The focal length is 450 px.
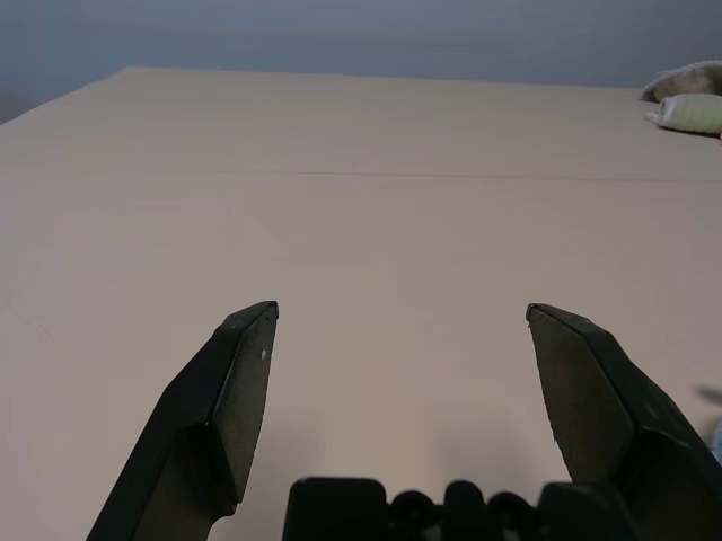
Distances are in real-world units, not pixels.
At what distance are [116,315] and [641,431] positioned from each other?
23.0 cm

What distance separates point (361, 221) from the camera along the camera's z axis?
1.075ft

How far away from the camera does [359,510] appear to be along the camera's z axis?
0.191 ft

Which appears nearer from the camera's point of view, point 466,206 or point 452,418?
point 452,418

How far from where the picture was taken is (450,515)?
0.06 m

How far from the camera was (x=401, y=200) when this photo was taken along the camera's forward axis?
362 millimetres

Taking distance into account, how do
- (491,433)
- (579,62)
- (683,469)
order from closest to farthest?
(683,469)
(491,433)
(579,62)

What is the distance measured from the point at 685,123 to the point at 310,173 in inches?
22.58

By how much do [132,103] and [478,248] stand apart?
1.595ft

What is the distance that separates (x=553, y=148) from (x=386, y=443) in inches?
17.99

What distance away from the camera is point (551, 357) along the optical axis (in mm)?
107

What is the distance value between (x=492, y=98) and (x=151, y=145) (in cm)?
52.7

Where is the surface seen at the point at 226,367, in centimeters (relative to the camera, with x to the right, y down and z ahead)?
(-2.6, 1.8, 8.6)

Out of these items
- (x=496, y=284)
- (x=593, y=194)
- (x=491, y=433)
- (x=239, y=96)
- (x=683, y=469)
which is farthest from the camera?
(x=239, y=96)

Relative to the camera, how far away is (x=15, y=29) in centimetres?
96.2

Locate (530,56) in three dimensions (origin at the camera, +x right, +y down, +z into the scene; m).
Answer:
(0.357, -0.470, 0.931)

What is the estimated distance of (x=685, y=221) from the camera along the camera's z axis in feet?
1.22

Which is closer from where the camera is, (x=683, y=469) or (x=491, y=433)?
(x=683, y=469)

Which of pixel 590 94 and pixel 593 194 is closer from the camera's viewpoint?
pixel 593 194

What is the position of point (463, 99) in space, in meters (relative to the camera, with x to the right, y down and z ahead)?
(0.157, -0.278, 0.688)

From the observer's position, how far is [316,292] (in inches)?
9.93

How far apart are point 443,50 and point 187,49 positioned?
1.785ft

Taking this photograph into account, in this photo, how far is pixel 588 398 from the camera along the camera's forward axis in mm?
89
